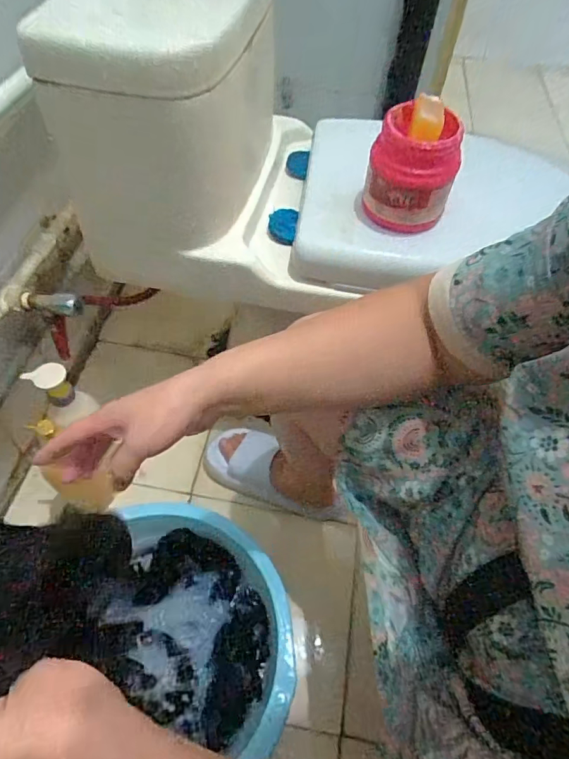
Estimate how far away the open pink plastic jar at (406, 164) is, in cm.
52.7
